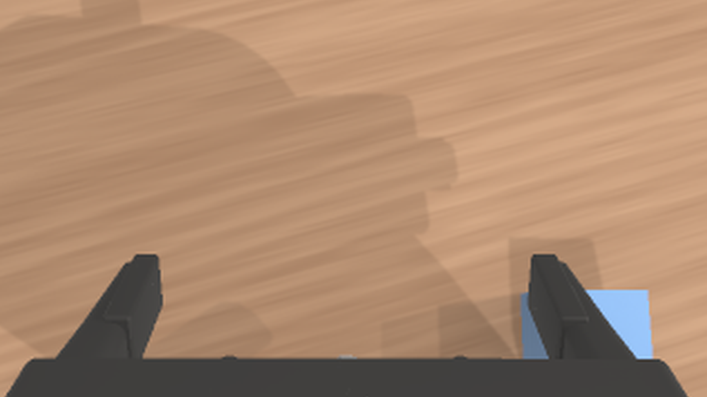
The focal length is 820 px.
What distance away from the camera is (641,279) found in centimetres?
23.4

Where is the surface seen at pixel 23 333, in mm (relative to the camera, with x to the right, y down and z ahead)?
(-84, 34, 208)

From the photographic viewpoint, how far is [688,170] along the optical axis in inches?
9.52

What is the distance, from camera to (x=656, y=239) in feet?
0.777

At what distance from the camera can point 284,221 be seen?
0.222 m

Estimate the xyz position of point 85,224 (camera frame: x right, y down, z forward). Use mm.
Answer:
(-71, 7, 214)

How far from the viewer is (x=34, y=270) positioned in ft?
0.691

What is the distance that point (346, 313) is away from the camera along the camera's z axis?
221 millimetres

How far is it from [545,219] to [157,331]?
0.110 metres

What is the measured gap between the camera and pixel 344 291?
0.727 feet

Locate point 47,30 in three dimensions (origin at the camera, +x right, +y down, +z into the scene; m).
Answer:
(-0.084, -0.046, 0.221)

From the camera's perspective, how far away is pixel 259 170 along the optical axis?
223mm

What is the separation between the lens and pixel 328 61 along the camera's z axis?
23.1 centimetres
